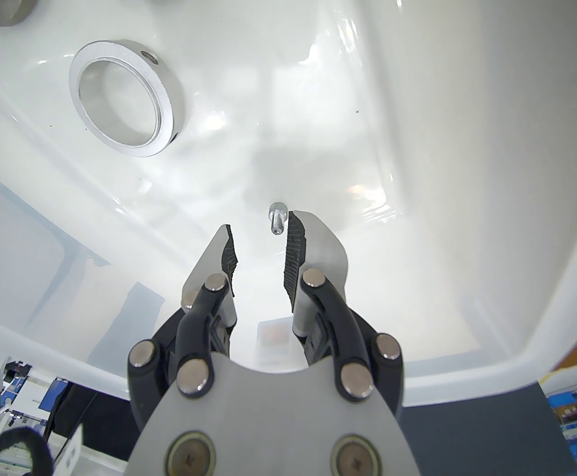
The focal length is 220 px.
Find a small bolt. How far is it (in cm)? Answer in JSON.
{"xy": [277, 220], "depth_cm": 13.8}
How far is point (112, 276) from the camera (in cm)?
21.9
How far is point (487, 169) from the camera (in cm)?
11.3
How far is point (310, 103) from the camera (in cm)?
10.3
